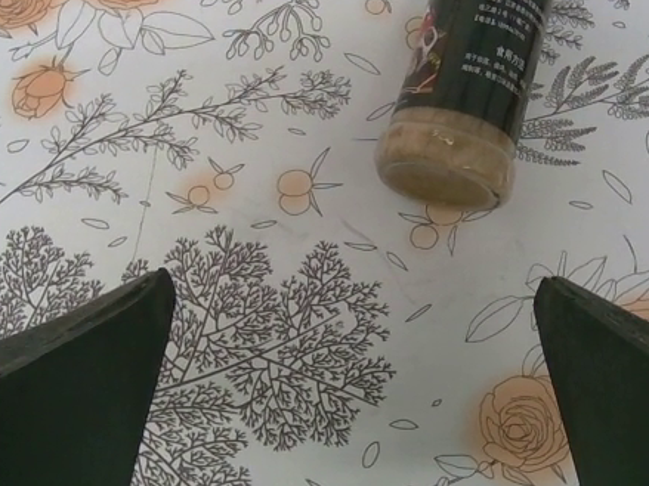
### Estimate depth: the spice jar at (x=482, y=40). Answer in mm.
Its depth is about 152 millimeters.

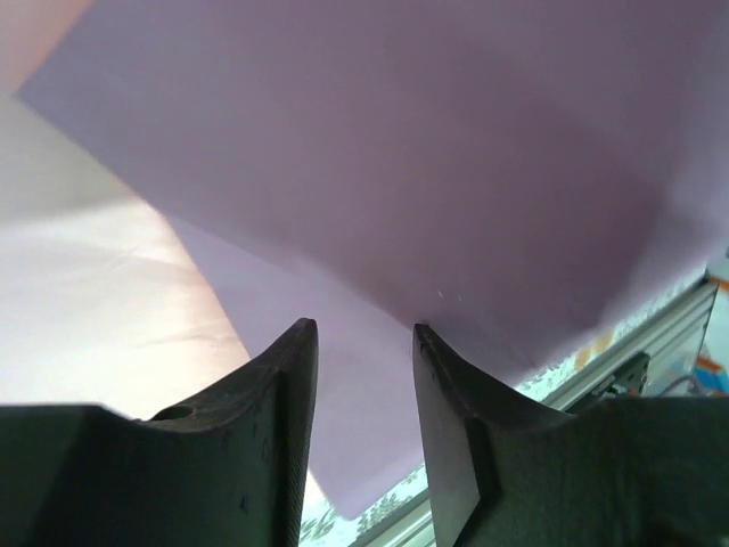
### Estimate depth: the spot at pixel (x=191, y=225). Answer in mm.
Its depth is about 177 millimeters.

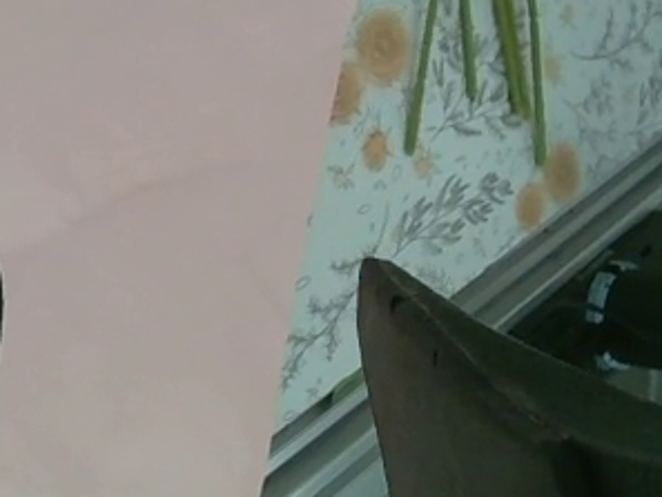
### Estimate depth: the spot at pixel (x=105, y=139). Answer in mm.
Its depth is about 349 millimeters.

